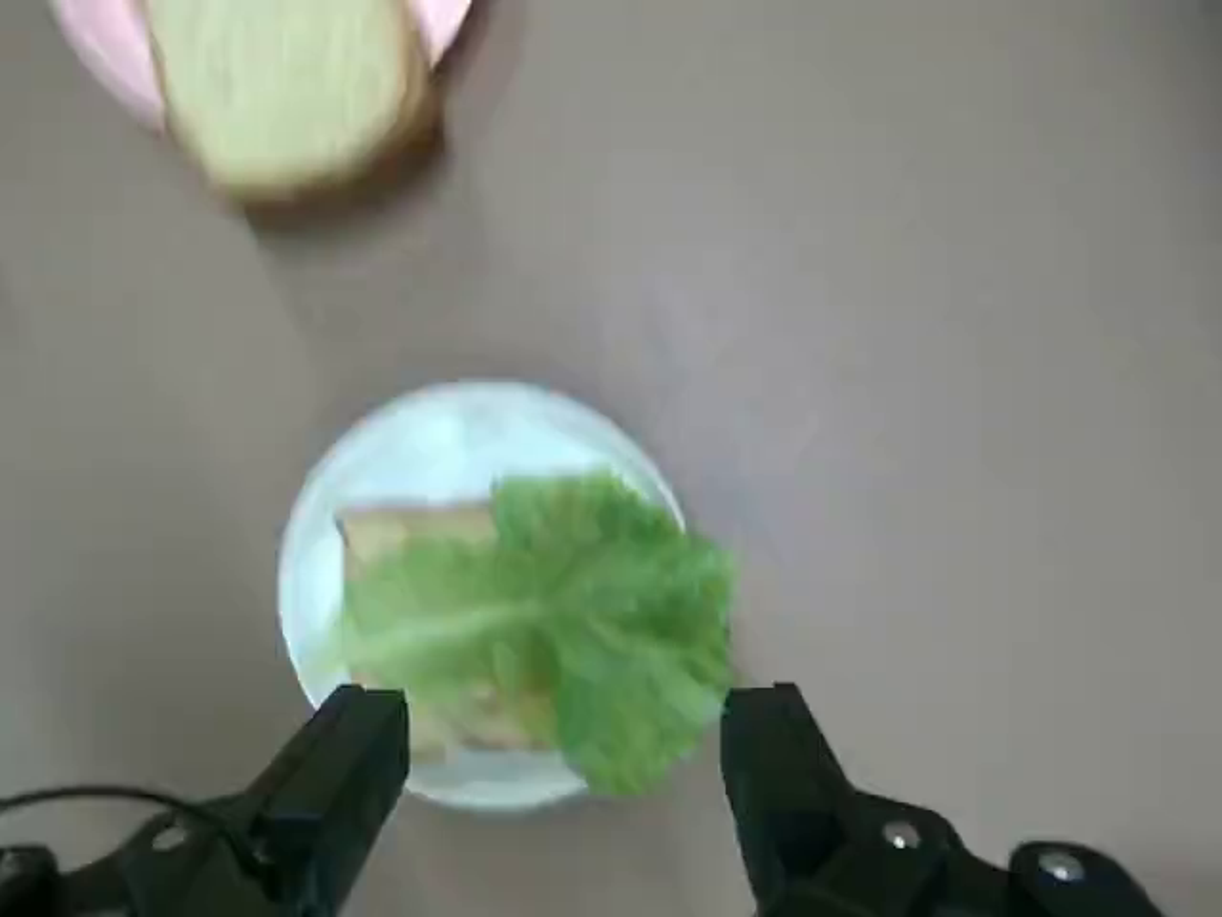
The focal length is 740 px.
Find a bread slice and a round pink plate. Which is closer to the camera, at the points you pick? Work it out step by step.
Bread slice: pixel (291, 94), depth ≈ 29.4 cm
Round pink plate: pixel (104, 29), depth ≈ 33.1 cm
Compare the depths: 29.4 < 33.1
Closer: bread slice
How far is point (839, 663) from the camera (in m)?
0.338
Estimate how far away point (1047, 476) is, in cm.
33.1
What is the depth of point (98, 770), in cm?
35.7
